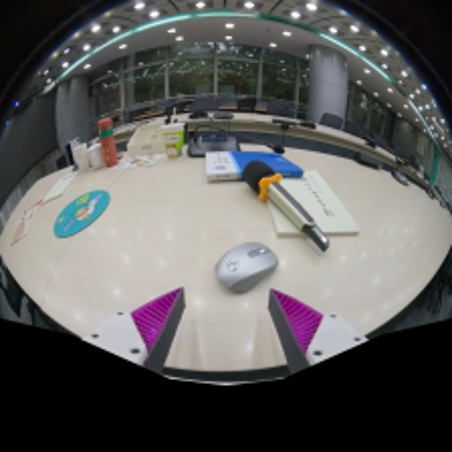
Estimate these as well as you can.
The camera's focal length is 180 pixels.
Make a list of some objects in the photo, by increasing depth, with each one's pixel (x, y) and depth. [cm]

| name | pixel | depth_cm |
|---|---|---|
| silver computer mouse | [245, 265] | 23.7 |
| black microphone | [261, 178] | 38.4 |
| white notebook | [311, 192] | 43.5 |
| red bottle | [105, 128] | 51.0 |
| blue book | [218, 164] | 51.1 |
| white cup | [95, 154] | 56.3 |
| beige box | [148, 138] | 68.8 |

